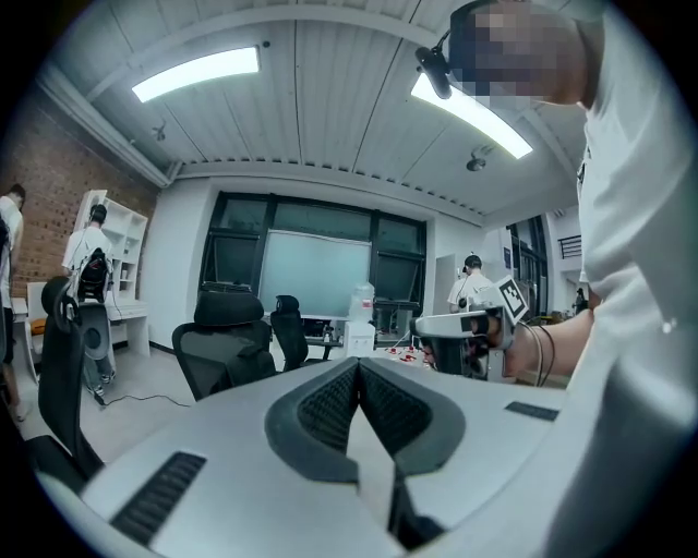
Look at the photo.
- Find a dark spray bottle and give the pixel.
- I can't spot any dark spray bottle.
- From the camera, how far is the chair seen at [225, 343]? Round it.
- Approximately 0.6 metres.
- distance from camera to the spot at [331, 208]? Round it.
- I'd say 2.6 metres.
